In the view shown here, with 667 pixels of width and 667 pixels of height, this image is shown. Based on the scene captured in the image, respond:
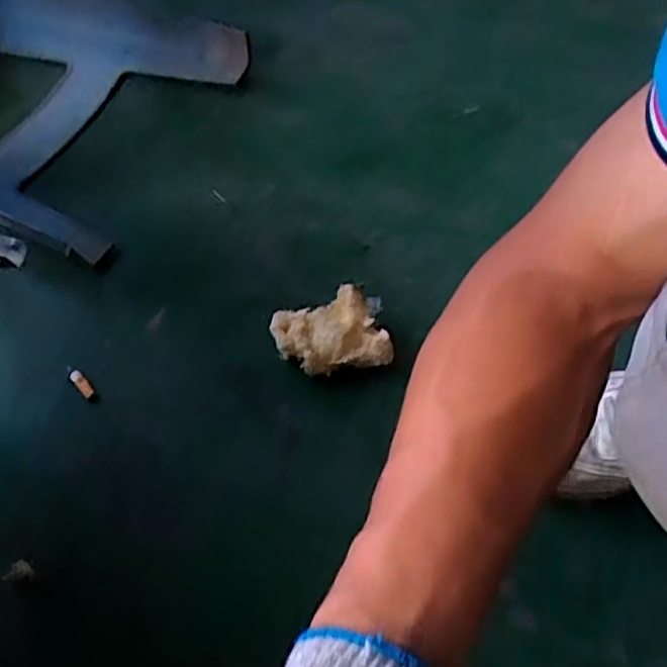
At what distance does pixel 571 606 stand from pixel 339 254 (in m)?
0.399

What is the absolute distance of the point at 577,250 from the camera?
31.0 centimetres

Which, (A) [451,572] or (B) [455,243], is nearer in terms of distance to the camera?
(A) [451,572]

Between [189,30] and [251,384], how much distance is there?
0.602 metres

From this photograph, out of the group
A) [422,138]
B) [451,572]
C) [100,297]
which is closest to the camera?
[451,572]

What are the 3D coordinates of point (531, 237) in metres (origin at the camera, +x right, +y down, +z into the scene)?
(0.098, -0.048, 0.335)

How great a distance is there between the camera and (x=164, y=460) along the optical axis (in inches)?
22.81

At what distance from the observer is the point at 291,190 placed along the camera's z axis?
0.747 meters

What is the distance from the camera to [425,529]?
0.279m

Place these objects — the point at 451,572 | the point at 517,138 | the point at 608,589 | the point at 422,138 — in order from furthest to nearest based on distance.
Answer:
1. the point at 422,138
2. the point at 517,138
3. the point at 608,589
4. the point at 451,572

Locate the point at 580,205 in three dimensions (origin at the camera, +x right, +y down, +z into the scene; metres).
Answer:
(0.112, -0.058, 0.305)

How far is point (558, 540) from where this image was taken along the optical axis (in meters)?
0.516

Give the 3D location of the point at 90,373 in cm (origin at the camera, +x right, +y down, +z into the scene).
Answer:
(-24.0, 3.9, 66.3)

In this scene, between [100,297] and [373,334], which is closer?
[373,334]

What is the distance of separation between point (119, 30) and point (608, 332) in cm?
91.0

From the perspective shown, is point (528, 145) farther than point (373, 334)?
Yes

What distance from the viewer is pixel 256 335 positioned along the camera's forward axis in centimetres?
63.9

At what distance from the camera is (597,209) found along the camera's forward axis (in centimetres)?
29.6

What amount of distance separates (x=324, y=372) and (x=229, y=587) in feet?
0.665

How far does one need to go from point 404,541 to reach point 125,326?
0.476 meters

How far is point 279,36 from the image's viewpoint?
115.3 cm

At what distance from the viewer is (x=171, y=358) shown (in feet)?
2.072

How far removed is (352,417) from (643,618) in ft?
0.908
